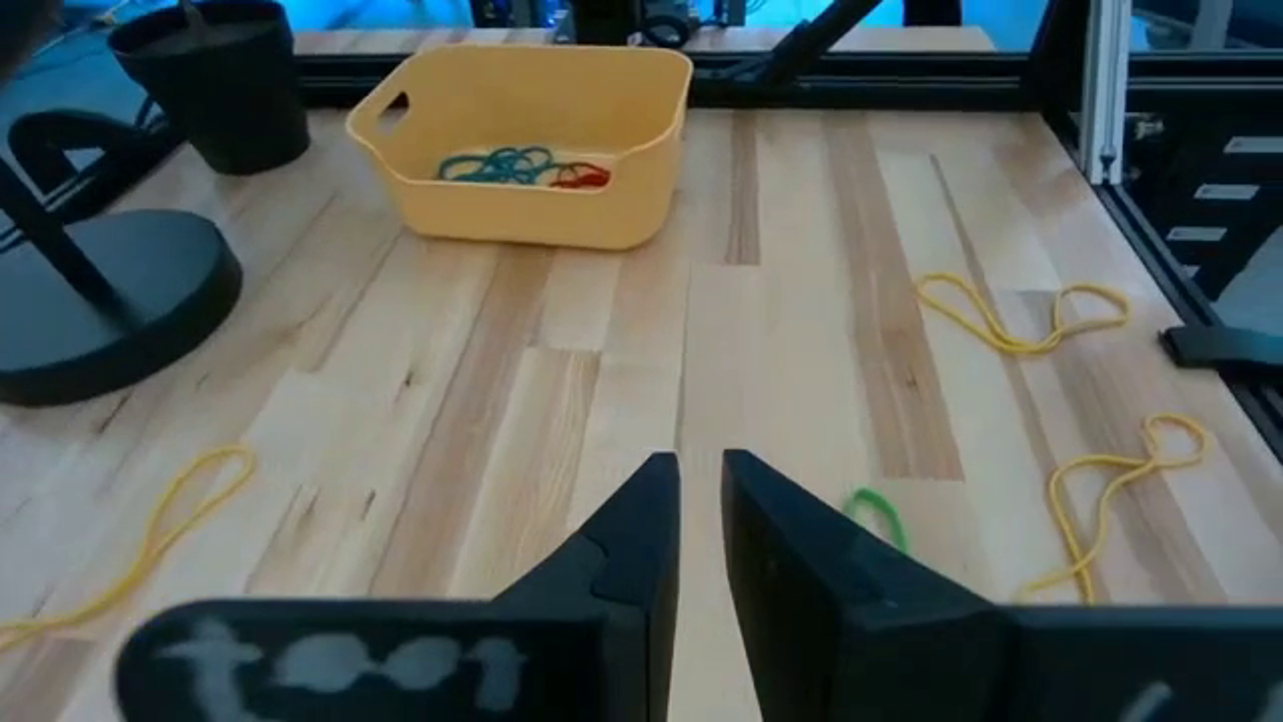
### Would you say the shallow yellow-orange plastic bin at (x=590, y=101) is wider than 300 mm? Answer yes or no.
no

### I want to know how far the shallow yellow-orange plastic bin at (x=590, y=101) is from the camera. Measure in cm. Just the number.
47.7

